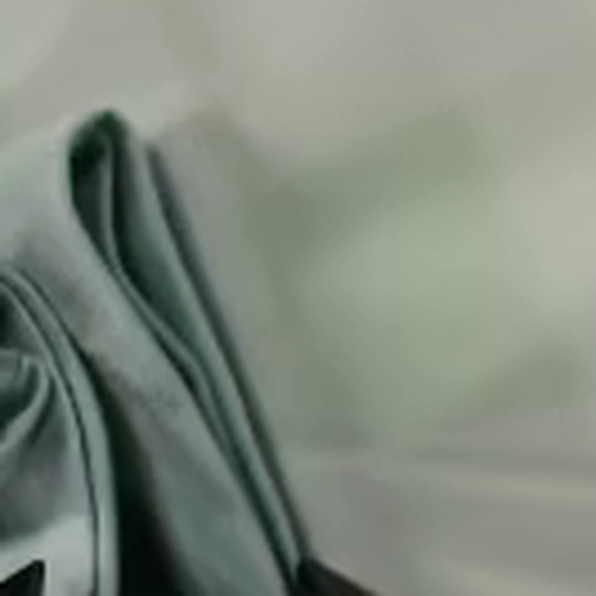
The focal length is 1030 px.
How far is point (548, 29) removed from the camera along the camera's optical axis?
0.153 m

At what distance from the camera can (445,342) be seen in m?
0.180

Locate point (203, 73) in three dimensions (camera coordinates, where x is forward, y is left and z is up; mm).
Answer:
(189, 17, 40)

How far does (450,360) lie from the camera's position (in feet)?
0.591

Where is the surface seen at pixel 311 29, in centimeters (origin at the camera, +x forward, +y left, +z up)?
(17.4, -0.2, 4.4)

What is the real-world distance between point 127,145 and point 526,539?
0.336 feet

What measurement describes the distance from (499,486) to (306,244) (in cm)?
5.5

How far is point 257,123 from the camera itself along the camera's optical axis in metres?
0.186

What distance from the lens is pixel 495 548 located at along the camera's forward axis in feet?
0.617

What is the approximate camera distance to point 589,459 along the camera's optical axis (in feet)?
0.563

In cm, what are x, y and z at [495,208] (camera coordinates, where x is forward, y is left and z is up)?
(16.6, -3.0, 1.4)

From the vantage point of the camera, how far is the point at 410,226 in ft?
0.576

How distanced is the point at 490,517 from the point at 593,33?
0.273ft

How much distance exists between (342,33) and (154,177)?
0.049m

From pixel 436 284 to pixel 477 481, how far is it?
1.45 inches

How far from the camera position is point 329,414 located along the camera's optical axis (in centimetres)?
19.9

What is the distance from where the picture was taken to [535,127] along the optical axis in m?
0.158
